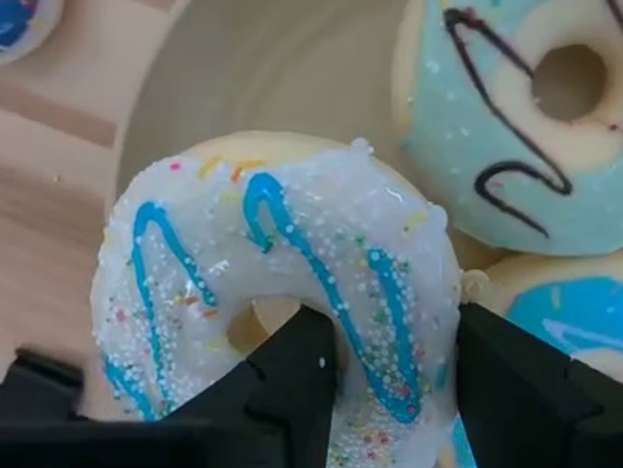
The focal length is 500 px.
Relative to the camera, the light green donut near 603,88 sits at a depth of eleven centimetres.
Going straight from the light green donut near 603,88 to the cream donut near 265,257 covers nine centimetres.
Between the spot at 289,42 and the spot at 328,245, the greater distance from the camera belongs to the spot at 289,42.
